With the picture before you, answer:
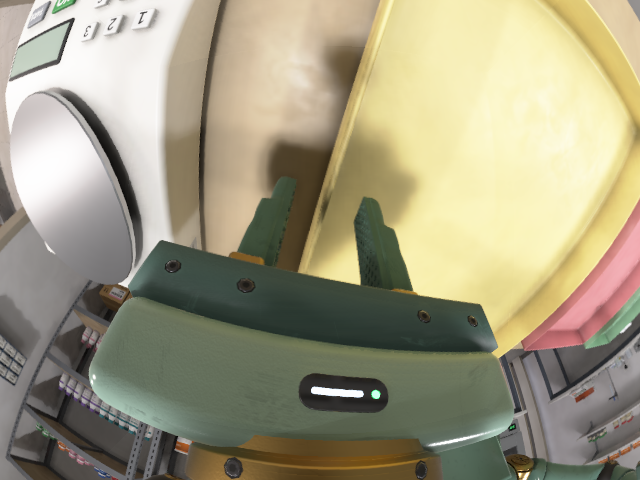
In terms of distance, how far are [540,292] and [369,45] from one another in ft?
1.216

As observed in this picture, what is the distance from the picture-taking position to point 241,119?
0.526 feet

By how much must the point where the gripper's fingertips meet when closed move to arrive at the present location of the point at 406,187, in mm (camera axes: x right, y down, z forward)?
(65, -18, 34)

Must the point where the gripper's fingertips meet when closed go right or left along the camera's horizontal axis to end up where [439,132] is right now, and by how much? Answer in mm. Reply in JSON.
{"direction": "right", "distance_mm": 83}

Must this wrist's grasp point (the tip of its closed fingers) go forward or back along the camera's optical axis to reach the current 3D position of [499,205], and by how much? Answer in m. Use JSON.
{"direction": "forward", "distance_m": 0.036}

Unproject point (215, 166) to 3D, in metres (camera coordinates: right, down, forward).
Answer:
(-0.085, -0.060, 0.184)

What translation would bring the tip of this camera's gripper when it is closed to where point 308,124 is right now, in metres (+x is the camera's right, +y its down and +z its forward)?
(-0.012, -0.058, 0.011)

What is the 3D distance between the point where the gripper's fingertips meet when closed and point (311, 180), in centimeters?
4.6

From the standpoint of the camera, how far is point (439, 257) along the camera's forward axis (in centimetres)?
22.8

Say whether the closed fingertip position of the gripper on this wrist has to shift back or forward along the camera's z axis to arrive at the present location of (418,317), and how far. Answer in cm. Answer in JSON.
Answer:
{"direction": "back", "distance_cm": 8.6}

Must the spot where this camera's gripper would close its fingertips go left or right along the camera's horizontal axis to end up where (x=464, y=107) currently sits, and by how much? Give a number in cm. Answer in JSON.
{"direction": "right", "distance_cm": 10.1}

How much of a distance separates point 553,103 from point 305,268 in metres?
0.256

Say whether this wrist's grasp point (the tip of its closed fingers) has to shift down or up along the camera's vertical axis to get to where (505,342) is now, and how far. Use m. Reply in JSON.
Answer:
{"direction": "down", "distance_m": 0.185}

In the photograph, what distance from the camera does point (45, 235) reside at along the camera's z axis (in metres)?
0.144

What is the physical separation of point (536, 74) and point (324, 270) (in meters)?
0.268

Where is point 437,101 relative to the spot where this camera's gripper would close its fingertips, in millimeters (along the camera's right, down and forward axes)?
(78, -73, -10)

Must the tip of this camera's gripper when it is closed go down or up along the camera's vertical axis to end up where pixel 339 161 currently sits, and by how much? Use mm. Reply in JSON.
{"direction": "up", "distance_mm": 18}

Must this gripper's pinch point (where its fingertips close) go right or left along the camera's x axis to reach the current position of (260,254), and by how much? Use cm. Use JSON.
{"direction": "left", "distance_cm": 2.5}

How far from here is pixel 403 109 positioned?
0.485 ft

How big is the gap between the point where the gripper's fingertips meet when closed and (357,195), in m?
0.050
